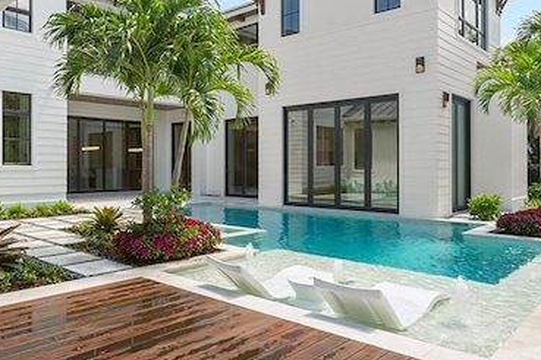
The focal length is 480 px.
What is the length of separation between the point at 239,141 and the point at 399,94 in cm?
681

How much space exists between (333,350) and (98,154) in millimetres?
16218

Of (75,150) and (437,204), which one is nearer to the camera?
(437,204)

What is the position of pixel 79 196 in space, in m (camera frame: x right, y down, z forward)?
(-7.01, 0.61, 17.05)

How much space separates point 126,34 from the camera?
657cm

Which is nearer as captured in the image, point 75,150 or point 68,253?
point 68,253

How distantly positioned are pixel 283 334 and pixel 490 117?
12444 mm

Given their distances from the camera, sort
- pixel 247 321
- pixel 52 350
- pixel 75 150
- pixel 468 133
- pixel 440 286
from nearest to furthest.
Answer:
1. pixel 52 350
2. pixel 247 321
3. pixel 440 286
4. pixel 468 133
5. pixel 75 150

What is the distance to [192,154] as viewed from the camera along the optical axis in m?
19.5

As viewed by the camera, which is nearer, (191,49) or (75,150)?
(191,49)

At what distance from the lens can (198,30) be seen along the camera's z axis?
6982 millimetres

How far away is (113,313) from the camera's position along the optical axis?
458 cm

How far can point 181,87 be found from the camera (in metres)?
7.38

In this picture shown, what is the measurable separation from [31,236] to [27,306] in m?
4.83

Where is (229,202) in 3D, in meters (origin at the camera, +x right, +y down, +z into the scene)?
(-1.46, 0.77, 16.55)

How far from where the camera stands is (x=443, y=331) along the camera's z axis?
4848 millimetres

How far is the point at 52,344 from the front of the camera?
376cm

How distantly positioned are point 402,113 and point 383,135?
81 centimetres

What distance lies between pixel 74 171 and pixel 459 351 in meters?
16.1

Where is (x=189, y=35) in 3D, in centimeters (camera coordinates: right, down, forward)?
(-121, -214, 697)

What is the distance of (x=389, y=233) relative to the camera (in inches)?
423

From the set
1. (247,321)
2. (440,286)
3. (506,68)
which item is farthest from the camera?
(506,68)

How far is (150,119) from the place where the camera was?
24.4ft
